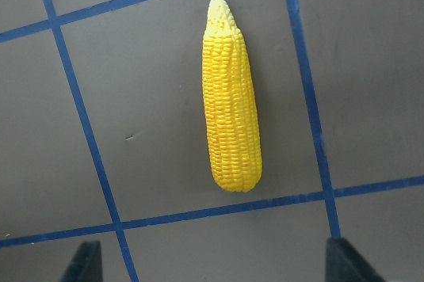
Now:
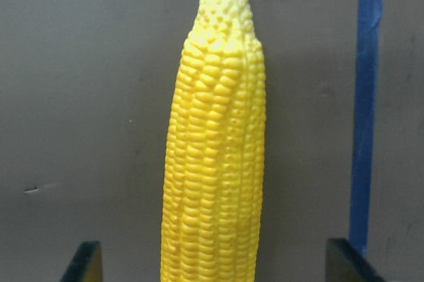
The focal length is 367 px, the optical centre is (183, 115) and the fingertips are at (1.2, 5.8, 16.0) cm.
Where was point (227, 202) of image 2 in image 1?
[237, 109]
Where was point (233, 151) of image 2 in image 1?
[235, 82]
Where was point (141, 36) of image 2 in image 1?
[179, 39]
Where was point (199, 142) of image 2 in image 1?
[218, 81]
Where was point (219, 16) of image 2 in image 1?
[217, 20]
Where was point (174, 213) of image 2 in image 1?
[212, 121]
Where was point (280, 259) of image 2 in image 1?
[276, 149]
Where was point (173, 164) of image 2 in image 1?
[208, 96]
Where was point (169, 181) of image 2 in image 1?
[207, 106]
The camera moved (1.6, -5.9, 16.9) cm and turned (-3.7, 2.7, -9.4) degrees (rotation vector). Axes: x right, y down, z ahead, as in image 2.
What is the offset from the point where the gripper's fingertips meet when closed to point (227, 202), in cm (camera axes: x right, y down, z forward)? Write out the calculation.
Same point in image 1: (237, 109)
Lens distortion: small
Corrected for the turn = (237, 109) rotated by (3.7, -2.7, 9.4) degrees = (222, 93)
Shift in y = 93 - 202 = -109 px
Pixels from centre = 93 - 115 = -22 px
Depth = (focal length × move down - pixels from centre × move ahead) / shift = (367 × (-5.9) - (-22) × 16.9) / (-109) = (-2165.3 - (-371.8)) / (-109) = -1793.5 / (-109) = 16.5 cm
Right of the camera = (x - centre x) × depth / focal length = (227 - 183) × 16.5 / 367 = 2.0 cm
Down from the camera = (y - centre y) × depth / focal length = (202 - 115) × 16.5 / 367 = 3.9 cm
Offset = (right, down, depth) - fingertips = (2.0, 3.9, 16.5) - (1.2, 5.8, 16.0) = (0.8, -1.9, 0.5) cm
Would the fingertips close on that exact spot? no
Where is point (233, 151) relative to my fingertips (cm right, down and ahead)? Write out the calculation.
Same point in image 1: (235, 82)
Lens distortion: small
Corrected for the turn = (235, 82) rotated by (3.7, -2.7, 9.4) degrees = (224, 66)
Shift in y = 66 - 151 = -85 px
Pixels from centre = 66 - 115 = -49 px
Depth = (focal length × move down - pixels from centre × move ahead) / shift = (367 × (-5.9) - (-49) × 16.9) / (-85) = (-2165.3 - (-828.1)) / (-85) = -1337.2 / (-85) = 15.7 cm
Right of the camera = (x - centre x) × depth / focal length = (233 - 183) × 15.7 / 367 = 2.1 cm
Down from the camera = (y - centre y) × depth / focal length = (151 - 115) × 15.7 / 367 = 1.5 cm
Offset = (right, down, depth) - fingertips = (2.1, 1.5, 15.7) - (1.2, 5.8, 16.0) = (0.9, -4.3, -0.3) cm
Would the fingertips close on that exact spot? no
